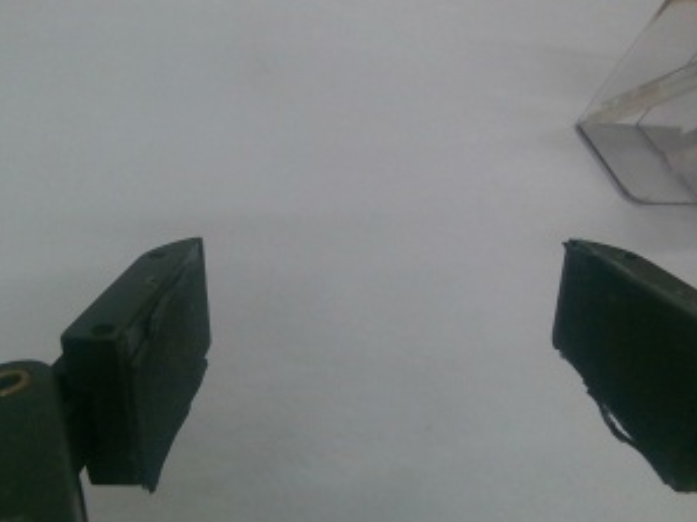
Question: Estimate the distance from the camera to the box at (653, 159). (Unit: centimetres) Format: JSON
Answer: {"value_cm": 22.3}

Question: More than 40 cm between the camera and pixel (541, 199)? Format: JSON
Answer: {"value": false}

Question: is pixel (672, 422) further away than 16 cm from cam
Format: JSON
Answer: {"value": false}

